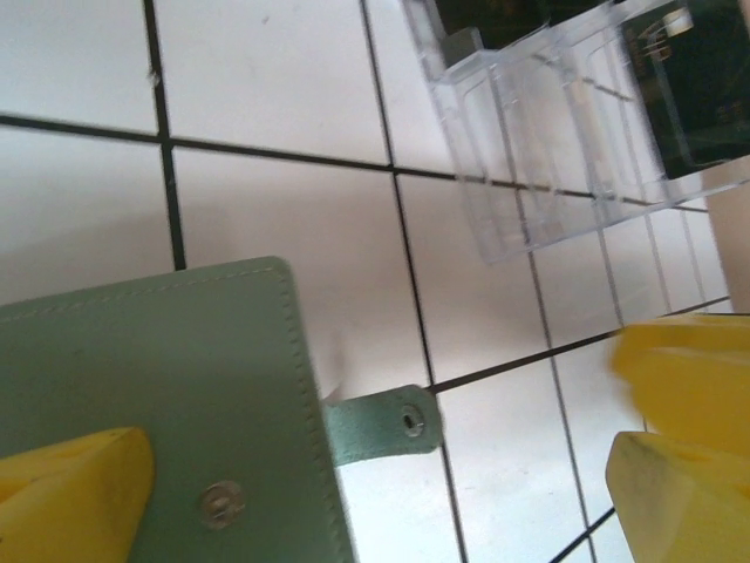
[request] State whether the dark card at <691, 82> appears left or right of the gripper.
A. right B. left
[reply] A
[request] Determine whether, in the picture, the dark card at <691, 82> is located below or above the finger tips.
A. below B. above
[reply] B
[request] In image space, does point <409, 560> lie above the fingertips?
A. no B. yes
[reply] A
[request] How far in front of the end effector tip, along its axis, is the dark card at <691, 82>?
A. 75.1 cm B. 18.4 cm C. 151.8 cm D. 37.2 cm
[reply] B
